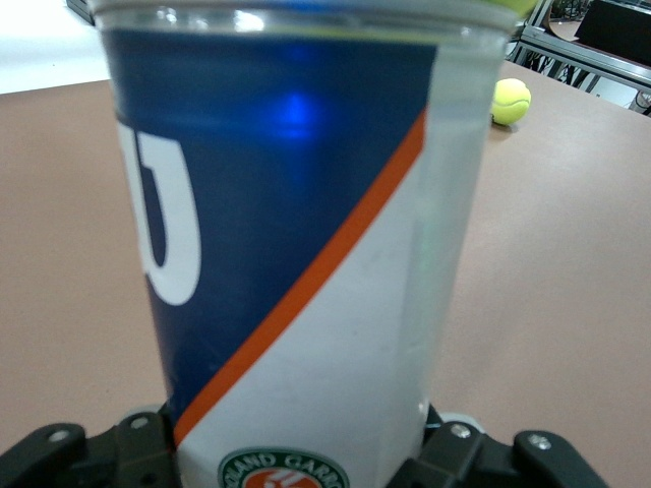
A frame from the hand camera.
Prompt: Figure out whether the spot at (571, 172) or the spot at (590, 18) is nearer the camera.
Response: spot at (571, 172)

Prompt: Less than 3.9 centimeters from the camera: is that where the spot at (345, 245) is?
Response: no

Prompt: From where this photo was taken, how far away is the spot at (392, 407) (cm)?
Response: 9.4

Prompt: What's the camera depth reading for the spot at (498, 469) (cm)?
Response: 10.1

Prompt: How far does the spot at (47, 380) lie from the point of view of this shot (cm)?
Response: 21.7

